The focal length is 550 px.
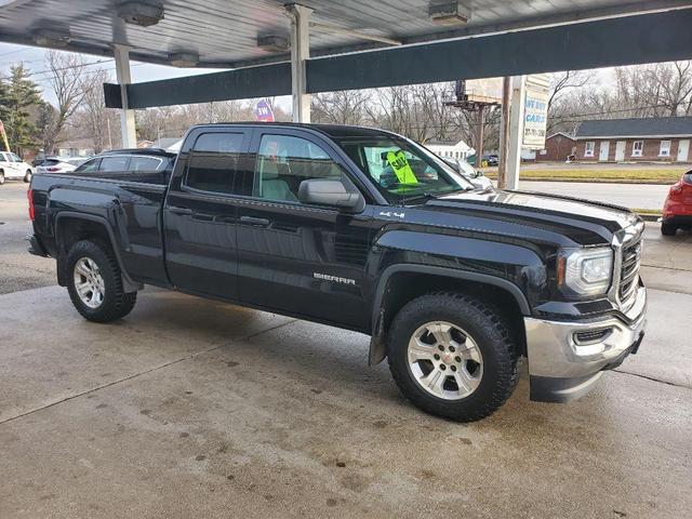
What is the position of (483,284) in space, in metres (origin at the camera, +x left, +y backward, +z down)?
(-0.88, -3.51, 0.16)

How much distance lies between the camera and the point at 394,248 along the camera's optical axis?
3629 mm

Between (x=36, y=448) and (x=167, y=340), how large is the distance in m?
1.97

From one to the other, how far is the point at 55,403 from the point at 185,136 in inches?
97.5

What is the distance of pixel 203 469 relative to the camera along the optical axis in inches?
121

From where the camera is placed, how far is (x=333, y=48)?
15.2 metres

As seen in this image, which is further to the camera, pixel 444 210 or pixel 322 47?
pixel 322 47

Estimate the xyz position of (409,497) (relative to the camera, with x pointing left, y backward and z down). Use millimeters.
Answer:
(-326, -2842, 1227)

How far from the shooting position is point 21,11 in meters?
11.1

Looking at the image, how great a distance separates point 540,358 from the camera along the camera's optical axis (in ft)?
10.5

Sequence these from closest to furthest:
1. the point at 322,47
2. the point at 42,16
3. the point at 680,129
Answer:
the point at 42,16
the point at 322,47
the point at 680,129

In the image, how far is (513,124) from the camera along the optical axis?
42.4ft

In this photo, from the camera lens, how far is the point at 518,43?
31.7 feet

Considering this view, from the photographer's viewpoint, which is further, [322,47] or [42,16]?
[322,47]

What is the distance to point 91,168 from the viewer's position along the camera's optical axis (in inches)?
456

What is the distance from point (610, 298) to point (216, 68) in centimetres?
1743

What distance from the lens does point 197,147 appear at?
4.85 m

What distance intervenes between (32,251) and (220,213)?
3247 mm

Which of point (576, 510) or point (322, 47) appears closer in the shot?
point (576, 510)

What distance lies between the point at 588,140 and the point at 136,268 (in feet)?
234

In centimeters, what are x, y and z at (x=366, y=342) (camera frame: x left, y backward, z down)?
(-19, -518, 78)

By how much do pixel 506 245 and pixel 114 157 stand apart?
987cm

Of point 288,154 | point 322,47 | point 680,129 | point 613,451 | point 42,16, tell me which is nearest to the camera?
point 613,451
